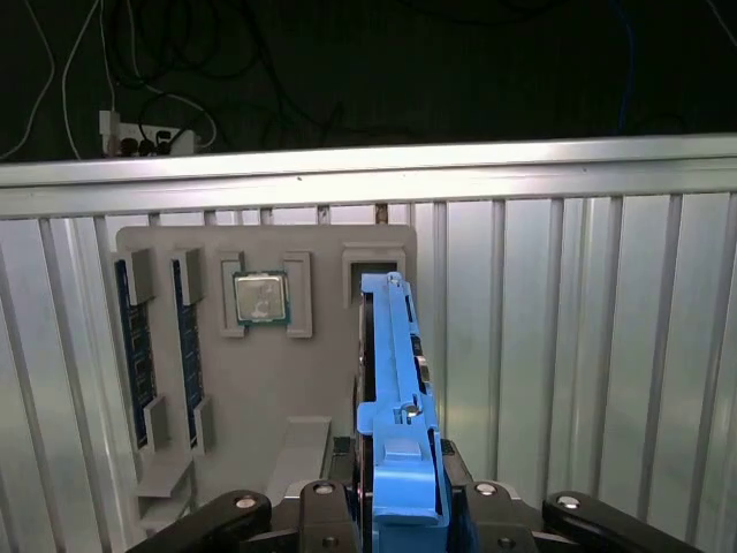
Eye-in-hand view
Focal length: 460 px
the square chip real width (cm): 3.6
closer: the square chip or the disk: disk
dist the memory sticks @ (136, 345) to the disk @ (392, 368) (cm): 22.4
